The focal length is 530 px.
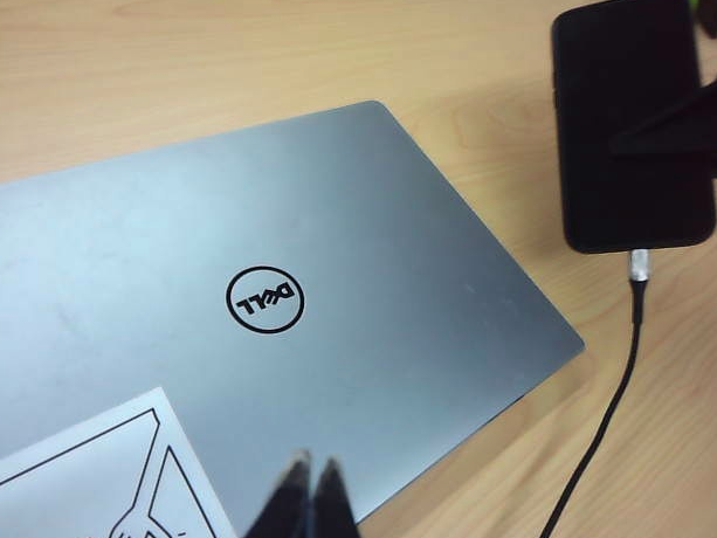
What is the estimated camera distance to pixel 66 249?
257mm

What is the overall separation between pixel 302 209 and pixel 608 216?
180 mm

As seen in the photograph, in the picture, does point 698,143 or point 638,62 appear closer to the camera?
point 698,143

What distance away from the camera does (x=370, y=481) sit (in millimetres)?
240

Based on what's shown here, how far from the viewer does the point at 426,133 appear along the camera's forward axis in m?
0.424

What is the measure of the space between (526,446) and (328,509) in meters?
0.242

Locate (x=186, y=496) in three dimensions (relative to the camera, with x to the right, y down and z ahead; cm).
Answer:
(-6.9, 9.1, 21.5)

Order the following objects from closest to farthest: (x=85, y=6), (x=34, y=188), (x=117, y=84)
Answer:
(x=34, y=188)
(x=117, y=84)
(x=85, y=6)

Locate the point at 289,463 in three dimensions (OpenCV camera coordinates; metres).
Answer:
(-0.030, 0.085, 0.234)

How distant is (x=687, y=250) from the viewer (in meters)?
0.439

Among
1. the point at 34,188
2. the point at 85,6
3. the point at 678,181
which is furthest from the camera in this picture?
the point at 85,6

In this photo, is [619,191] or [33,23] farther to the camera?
[33,23]

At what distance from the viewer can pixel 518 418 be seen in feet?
0.996

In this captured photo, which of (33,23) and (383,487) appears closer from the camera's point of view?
(383,487)

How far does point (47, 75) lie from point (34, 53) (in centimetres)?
2.3

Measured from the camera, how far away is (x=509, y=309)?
0.320m

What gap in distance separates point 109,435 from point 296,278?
115 mm

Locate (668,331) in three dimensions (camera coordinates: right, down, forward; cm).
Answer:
(22.2, 4.5, 37.9)

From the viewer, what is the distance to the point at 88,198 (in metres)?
0.277

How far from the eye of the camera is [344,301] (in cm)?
28.8

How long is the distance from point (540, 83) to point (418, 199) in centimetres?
25.9

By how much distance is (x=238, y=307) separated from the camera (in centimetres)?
26.8

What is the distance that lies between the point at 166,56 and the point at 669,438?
1.385ft
